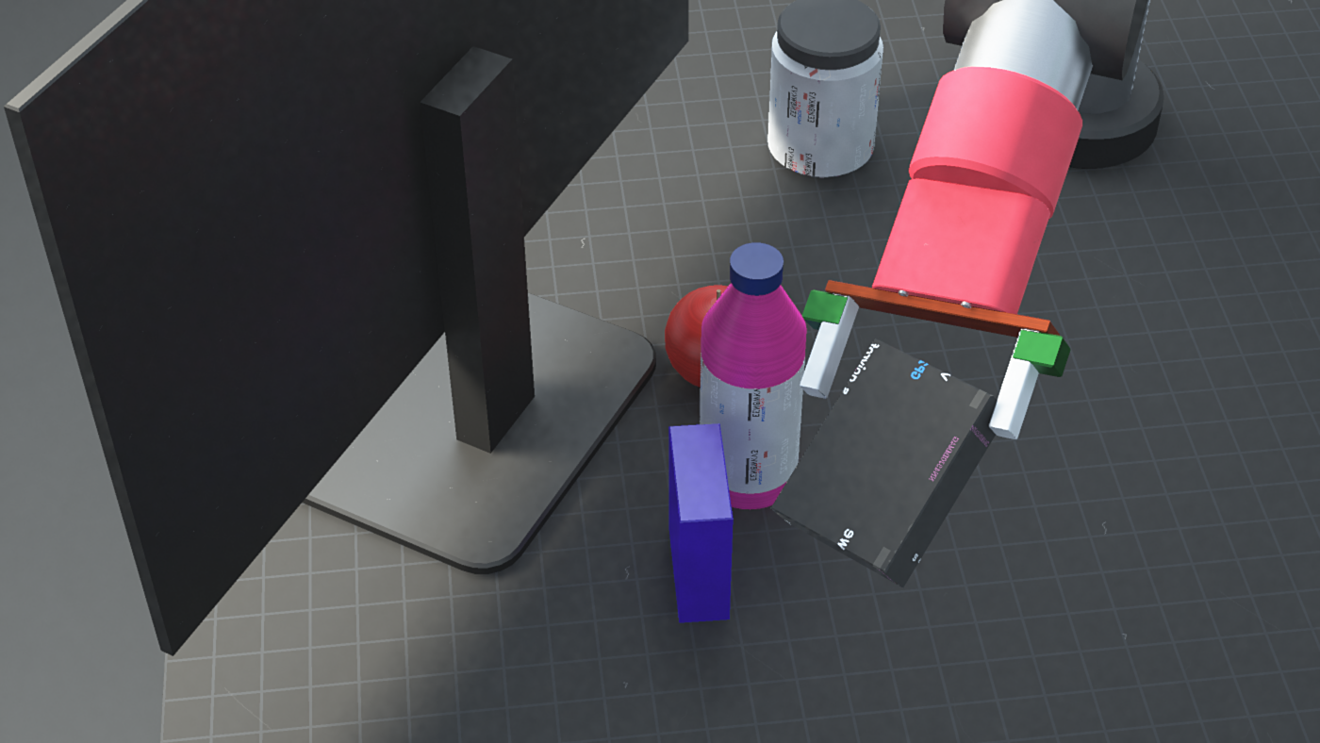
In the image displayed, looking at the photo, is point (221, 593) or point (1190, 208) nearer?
point (221, 593)

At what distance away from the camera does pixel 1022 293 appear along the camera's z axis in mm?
1027

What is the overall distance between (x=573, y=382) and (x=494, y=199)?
19.7cm

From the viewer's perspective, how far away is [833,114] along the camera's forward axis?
147.0 centimetres

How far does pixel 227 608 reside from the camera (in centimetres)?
125.3

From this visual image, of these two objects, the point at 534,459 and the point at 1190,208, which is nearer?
the point at 534,459

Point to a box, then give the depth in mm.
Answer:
[888, 461], 1007 mm

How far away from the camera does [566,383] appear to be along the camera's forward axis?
1.366 meters

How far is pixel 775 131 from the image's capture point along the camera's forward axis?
59.40 inches

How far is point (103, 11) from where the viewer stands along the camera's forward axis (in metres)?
2.985

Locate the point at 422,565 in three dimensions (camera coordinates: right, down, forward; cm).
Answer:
(-14.2, 11.6, 127.6)

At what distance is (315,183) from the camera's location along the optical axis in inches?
42.12

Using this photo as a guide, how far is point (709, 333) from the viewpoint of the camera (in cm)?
122.5

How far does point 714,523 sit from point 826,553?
0.125 metres

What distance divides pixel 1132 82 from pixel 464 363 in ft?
1.819

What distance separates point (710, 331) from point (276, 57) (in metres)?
0.332

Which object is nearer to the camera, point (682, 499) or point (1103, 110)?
point (682, 499)

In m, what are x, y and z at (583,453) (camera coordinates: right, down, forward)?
(-0.048, 0.051, 1.324)

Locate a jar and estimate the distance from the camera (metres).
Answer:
(825, 87), 1.453 metres
